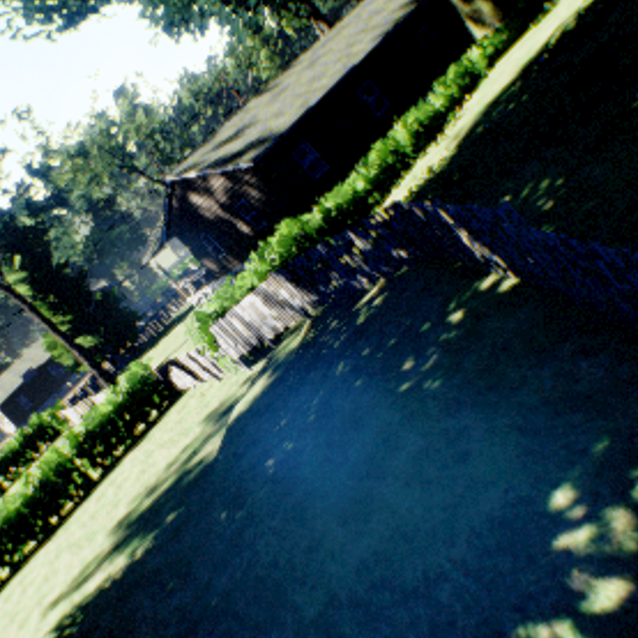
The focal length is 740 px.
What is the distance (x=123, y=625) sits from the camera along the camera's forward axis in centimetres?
1280

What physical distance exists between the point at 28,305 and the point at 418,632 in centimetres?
3539

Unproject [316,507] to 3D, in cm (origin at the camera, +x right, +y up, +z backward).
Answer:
(-6, -255, -994)

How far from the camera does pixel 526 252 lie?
835cm

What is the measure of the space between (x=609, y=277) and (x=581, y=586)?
264 cm

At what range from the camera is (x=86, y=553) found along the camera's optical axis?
61.0 feet

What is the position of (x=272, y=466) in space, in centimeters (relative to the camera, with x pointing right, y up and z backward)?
(-81, -251, -1243)

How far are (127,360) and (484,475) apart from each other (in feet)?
157

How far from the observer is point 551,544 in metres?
6.41

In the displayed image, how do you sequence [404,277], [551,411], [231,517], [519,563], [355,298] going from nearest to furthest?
[519,563] → [551,411] → [231,517] → [404,277] → [355,298]

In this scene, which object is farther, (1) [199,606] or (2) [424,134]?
(2) [424,134]

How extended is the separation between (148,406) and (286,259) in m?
8.44

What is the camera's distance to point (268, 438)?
541 inches

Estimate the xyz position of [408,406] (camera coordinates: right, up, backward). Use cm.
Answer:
(112, -114, -971)

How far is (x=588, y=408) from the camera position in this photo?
7.36 meters

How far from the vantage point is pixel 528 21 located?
28.1 meters

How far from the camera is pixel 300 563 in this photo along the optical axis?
30.2ft

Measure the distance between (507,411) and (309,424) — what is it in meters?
4.80

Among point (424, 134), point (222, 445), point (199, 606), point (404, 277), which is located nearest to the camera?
point (199, 606)

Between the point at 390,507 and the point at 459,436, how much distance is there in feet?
3.73

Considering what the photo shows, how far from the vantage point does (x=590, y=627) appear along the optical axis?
18.5ft

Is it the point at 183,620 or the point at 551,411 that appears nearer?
the point at 551,411
